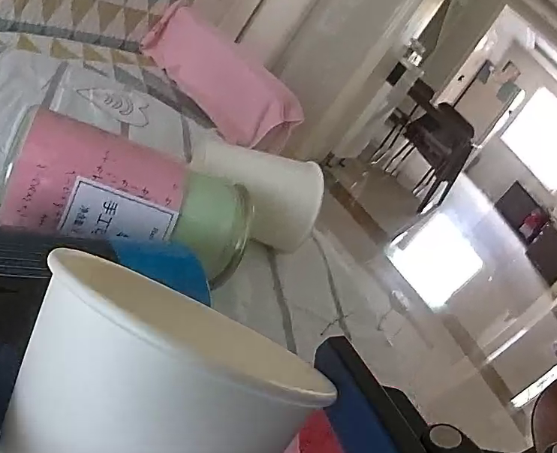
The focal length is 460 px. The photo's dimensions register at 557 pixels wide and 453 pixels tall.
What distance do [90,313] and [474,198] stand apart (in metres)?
5.894

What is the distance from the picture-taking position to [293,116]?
1.383 m

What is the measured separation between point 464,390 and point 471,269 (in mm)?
1699

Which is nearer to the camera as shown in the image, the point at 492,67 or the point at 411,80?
the point at 411,80

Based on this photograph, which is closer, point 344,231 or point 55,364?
point 55,364

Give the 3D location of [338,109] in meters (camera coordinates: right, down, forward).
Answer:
(0.361, -0.661, 2.599)

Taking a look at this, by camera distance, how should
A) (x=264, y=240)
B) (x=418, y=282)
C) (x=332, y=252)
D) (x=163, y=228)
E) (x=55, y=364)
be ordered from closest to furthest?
1. (x=55, y=364)
2. (x=163, y=228)
3. (x=264, y=240)
4. (x=332, y=252)
5. (x=418, y=282)

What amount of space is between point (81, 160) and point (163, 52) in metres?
1.413

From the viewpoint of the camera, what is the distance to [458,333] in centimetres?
254.9

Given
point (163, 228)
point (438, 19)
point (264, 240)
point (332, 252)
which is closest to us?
point (163, 228)

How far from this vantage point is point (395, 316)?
211.0 centimetres

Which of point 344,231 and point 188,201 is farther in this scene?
point 344,231

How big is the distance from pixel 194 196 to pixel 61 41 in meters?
1.230

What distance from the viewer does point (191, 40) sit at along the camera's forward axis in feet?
4.694

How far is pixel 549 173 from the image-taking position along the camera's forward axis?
17.839ft

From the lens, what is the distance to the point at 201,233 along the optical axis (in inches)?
9.31

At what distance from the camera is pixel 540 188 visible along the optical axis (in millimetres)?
5511

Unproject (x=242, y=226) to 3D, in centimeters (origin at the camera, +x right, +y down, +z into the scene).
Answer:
(-1.9, 0.0, 25.1)

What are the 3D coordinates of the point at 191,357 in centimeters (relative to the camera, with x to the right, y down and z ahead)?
(-1.2, 2.0, 6.7)

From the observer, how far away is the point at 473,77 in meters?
5.833

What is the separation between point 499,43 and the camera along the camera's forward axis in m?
5.418

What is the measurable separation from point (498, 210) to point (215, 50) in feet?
17.180

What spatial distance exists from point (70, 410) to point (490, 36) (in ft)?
20.605
